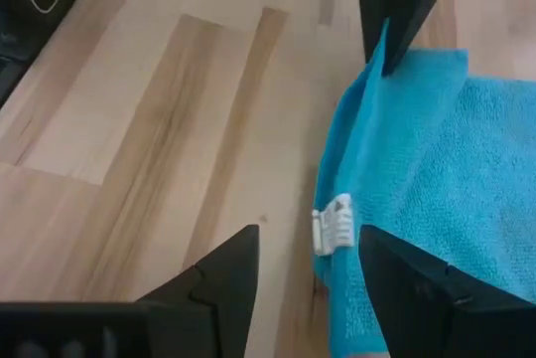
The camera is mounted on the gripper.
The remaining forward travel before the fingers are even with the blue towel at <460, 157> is 7.2 cm.
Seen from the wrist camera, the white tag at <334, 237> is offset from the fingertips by 1.1 cm to the right.
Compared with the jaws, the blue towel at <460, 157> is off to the right.
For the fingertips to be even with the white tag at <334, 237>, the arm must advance 1.8 cm.
